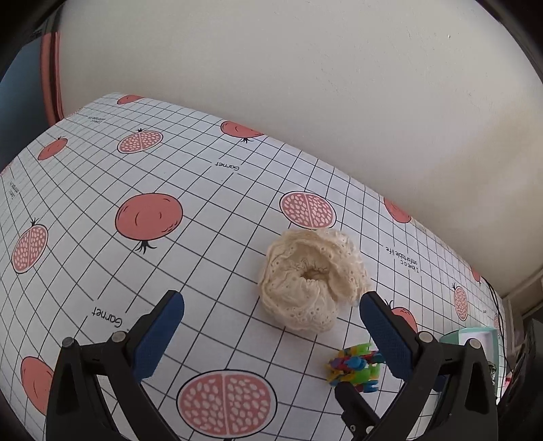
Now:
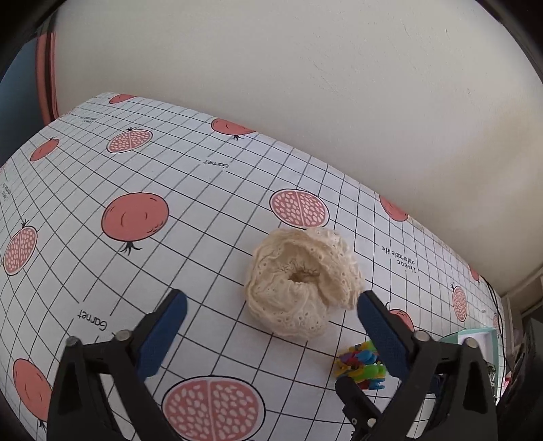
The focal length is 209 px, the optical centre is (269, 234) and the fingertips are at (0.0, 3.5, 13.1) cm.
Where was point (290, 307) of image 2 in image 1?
[302, 302]
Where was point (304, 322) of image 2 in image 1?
[316, 317]
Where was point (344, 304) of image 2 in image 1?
[352, 300]
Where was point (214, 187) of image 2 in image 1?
[226, 189]
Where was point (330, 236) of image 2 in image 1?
[338, 236]
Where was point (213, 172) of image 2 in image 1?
[224, 174]
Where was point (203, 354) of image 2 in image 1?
[218, 348]
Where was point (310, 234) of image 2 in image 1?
[320, 234]
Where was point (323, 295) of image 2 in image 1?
[333, 292]
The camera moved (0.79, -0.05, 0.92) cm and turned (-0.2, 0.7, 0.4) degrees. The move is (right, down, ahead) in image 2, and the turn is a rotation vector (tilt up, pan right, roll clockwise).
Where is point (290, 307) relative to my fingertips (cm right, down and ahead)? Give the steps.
Same point in image 1: (302, 302)
Lens distortion: small
Corrected for the turn = (302, 302) rotated by (0.2, -0.7, -0.4) degrees = (300, 301)
Parallax in x = 300 - 290 = 10 px
Pixels from centre = 300 - 269 = 31 px
Depth = (focal length · move right - pixels from centre · move ahead) / parallax = (209 · 0.79 - 31 · 0.92) / 10 = (165.11 - 28.52) / 10 = 136.59 / 10 = 13.7 cm
Right of the camera ≈ 1.4 cm
Down from the camera ≈ 5.0 cm
Offset = (right, down, depth) - fingertips = (1.4, 5.0, 13.7) - (0.0, 3.5, 13.1) = (1.4, 1.5, 0.6) cm
Would closing now pinch that exact spot? maybe
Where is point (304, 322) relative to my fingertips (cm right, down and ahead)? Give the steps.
Same point in image 1: (316, 317)
Lens distortion: small
Corrected for the turn = (316, 317) rotated by (0.2, -0.7, -0.4) degrees = (314, 316)
Parallax in x = 314 - 304 = 10 px
Pixels from centre = 314 - 269 = 45 px
Depth = (focal length · move right - pixels from centre · move ahead) / parallax = (209 · 0.79 - 45 · 0.92) / 10 = (165.11 - 41.4) / 10 = 123.71 / 10 = 12.4 cm
Right of the camera ≈ 2.2 cm
Down from the camera ≈ 5.7 cm
Offset = (right, down, depth) - fingertips = (2.2, 5.7, 12.4) - (0.0, 3.5, 13.1) = (2.2, 2.2, -0.7) cm
Would closing now pinch that exact spot? no
